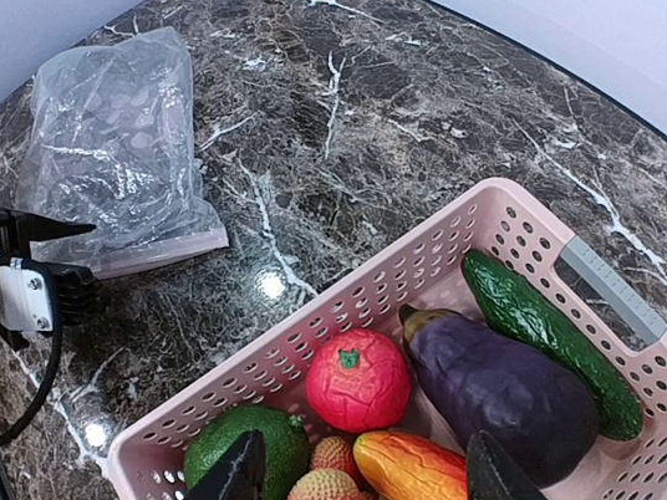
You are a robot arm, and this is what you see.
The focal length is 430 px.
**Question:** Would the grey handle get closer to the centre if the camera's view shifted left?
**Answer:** No

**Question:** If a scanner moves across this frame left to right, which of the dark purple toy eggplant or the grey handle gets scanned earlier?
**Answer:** The dark purple toy eggplant

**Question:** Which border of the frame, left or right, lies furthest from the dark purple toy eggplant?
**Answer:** Left

